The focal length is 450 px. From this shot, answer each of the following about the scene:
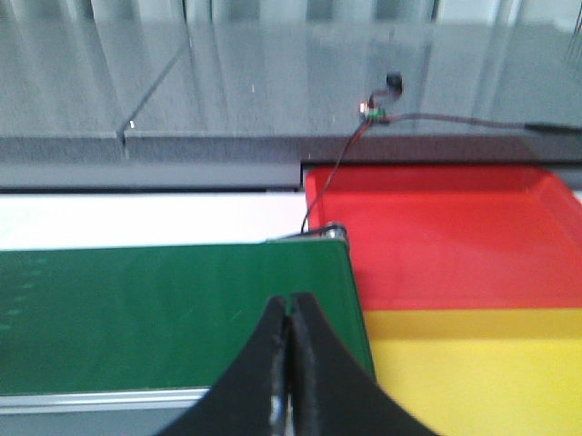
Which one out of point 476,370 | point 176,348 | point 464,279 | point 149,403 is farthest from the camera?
point 464,279

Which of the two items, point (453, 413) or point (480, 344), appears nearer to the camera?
point (453, 413)

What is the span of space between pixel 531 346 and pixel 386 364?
0.134 m

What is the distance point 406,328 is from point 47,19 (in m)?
1.085

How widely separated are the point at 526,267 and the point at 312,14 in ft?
2.853

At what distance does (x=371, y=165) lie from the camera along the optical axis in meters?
0.585

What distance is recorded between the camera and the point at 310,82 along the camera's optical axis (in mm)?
703

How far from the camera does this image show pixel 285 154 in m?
0.561

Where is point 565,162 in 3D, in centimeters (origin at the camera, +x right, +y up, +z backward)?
(35.5, 5.8, -57.9)

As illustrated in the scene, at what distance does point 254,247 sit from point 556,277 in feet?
1.047

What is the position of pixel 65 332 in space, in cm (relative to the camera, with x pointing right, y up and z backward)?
(-16.5, -9.3, -33.4)

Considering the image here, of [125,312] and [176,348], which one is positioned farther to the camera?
[125,312]

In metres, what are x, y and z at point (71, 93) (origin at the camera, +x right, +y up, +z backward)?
(-0.312, 0.164, -0.650)

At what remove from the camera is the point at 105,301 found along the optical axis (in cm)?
35.9

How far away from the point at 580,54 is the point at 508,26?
9.18 inches

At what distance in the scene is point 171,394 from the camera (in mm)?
298

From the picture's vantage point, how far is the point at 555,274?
475 millimetres

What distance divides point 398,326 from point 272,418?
363 millimetres

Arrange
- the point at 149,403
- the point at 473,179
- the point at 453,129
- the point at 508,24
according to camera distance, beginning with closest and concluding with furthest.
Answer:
the point at 149,403 < the point at 453,129 < the point at 473,179 < the point at 508,24

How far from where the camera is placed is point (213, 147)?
0.553 m

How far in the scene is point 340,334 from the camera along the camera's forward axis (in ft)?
1.089

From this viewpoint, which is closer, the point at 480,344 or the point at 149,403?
the point at 149,403

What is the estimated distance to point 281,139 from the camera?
54.8 cm
